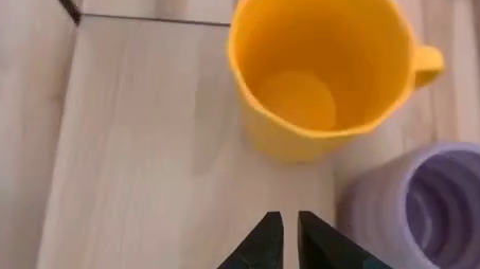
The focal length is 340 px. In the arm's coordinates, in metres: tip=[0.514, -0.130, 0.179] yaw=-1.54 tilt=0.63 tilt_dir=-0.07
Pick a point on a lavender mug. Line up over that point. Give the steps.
Lavender mug: at (464, 216)
Spot straight below the gripper: (259, 245)
Error right in the picture ≈ 0.136 m
Error up in the picture ≈ 0.017 m
Picture right, in the arm's axes = (cos(yaw), sin(yaw)) = (cos(-1.54), sin(-1.54)) = (0.031, -1.000)
Picture up, in the arm's axes = (-sin(yaw), cos(yaw)) = (1.000, 0.031)
Move = error right × picture right + error up × picture up = 0.136 × (0.031, -1.000) + 0.017 × (1.000, 0.031) = (0.021, -0.135) m
Target = tip + move = (0.514, -0.130) + (0.021, -0.135) = (0.535, -0.265) m
Length of the move = √(0.021² + (-0.135)²) = 0.137 m
Already lined up (within 0.02 m)? 0.137 ≥ 0.02, so no
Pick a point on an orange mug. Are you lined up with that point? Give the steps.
Orange mug: at (321, 63)
Spot straight below the gripper: (259, 245)
Error right in the picture ≈ 0.034 m
Error up in the picture ≈ 0.113 m
Picture right, in the arm's axes = (cos(yaw), sin(yaw)) = (cos(-1.54), sin(-1.54)) = (0.031, -1.000)
Picture up, in the arm's axes = (-sin(yaw), cos(yaw)) = (1.000, 0.031)
Move = error right × picture right + error up × picture up = 0.034 × (0.031, -1.000) + 0.113 × (1.000, 0.031) = (0.114, -0.030) m
Target = tip + move = (0.514, -0.130) + (0.114, -0.030) = (0.628, -0.160) m
Length of the move = √(0.114² + (-0.030)²) = 0.118 m
Lined up (within 0.02 m)? 0.118 ≥ 0.02, so no
